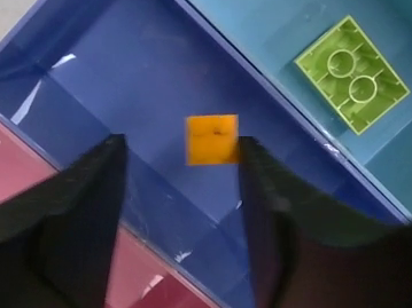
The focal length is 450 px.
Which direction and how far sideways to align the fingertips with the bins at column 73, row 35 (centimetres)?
5.2 cm left
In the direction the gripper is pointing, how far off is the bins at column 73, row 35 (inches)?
About 3.0 in
